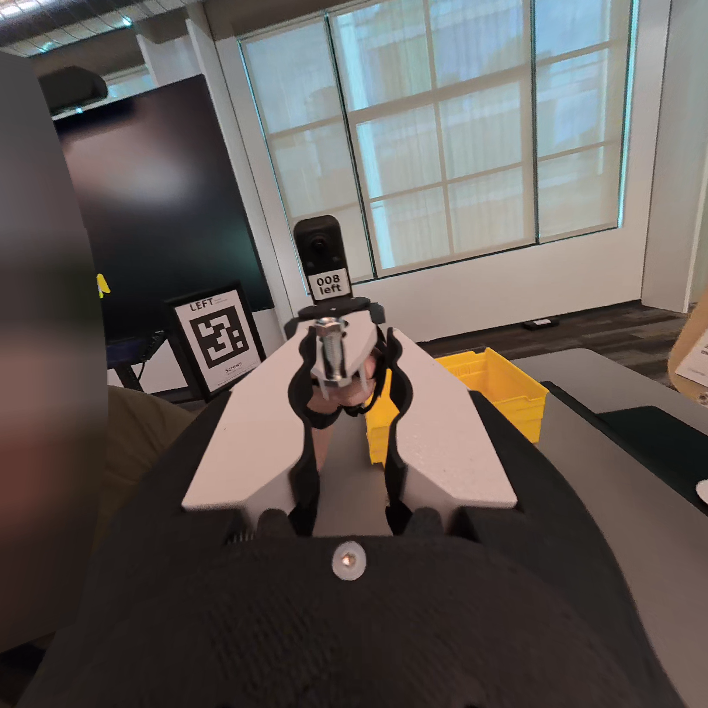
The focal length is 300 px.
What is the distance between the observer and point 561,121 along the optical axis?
250.1 centimetres

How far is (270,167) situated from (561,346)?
288.5 cm

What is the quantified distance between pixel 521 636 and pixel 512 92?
350.2cm

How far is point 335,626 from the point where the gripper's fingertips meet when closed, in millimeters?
122

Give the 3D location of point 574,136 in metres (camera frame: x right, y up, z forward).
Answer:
(1.880, 1.852, 2.530)

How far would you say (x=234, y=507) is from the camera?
0.203 feet

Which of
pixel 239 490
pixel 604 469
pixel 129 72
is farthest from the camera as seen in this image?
pixel 129 72

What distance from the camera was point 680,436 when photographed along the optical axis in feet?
1.481

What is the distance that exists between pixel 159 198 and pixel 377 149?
1.994m

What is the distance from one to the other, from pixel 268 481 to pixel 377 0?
3509 mm

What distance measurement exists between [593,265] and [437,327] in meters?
1.526

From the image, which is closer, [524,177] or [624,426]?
[624,426]

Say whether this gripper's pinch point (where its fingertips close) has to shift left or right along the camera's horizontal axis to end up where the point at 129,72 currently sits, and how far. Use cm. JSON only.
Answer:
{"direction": "left", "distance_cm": 183.5}

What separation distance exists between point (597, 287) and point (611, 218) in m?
0.617

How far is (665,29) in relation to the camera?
2224 millimetres

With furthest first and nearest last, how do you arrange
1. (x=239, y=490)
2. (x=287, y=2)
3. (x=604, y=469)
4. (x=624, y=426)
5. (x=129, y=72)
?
(x=129, y=72) → (x=287, y=2) → (x=624, y=426) → (x=604, y=469) → (x=239, y=490)

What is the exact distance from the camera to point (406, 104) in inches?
98.15

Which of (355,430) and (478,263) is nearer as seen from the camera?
(355,430)

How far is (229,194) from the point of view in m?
1.329

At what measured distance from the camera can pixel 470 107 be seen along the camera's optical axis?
2.489 m

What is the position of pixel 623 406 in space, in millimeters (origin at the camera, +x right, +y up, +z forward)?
(486, -96, 537)

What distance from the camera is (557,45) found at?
7.684 feet

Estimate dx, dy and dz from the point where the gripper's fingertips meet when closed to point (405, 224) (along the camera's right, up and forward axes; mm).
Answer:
(484, 1206, 2654)

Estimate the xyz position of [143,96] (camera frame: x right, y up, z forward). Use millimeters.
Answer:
(-857, 1051, 1211)

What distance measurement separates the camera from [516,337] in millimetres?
2755

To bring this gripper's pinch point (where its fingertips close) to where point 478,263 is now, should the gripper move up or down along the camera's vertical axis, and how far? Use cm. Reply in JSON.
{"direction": "up", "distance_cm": 84.6}

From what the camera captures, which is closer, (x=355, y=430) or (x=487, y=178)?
(x=355, y=430)
